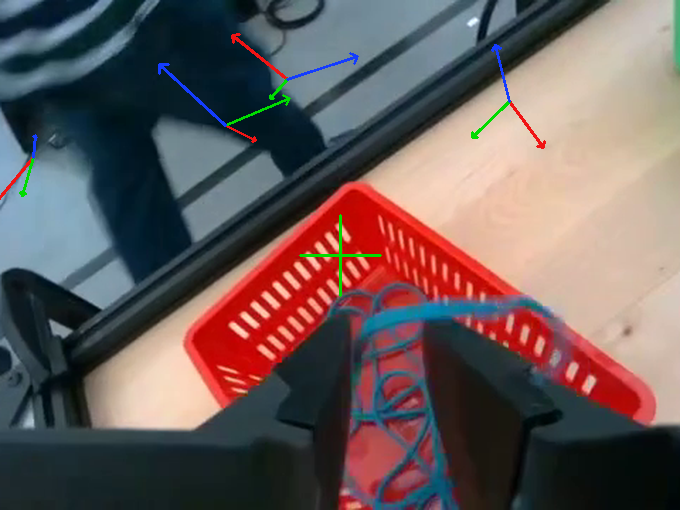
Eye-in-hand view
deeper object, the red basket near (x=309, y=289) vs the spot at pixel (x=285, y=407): red basket near (x=309, y=289)
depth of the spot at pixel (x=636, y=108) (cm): 26.0
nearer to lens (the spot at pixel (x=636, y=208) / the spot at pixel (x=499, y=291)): spot at pixel (x=499, y=291)
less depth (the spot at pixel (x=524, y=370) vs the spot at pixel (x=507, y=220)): spot at pixel (x=524, y=370)
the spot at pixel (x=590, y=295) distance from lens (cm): 21.7
